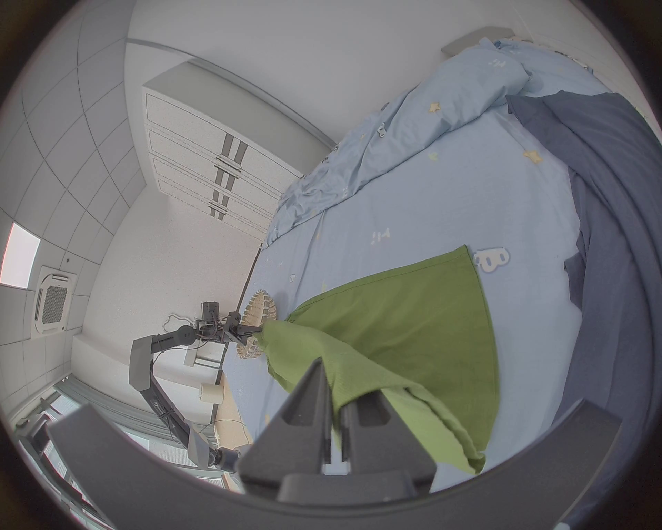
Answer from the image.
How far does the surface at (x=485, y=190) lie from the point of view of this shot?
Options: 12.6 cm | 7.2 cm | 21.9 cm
21.9 cm
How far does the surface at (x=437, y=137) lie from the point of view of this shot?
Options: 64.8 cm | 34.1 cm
34.1 cm
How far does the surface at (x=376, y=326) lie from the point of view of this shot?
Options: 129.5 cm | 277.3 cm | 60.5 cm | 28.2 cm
28.2 cm
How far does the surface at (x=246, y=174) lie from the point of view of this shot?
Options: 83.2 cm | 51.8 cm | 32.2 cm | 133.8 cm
133.8 cm
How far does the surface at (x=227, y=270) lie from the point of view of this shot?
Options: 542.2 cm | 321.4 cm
321.4 cm
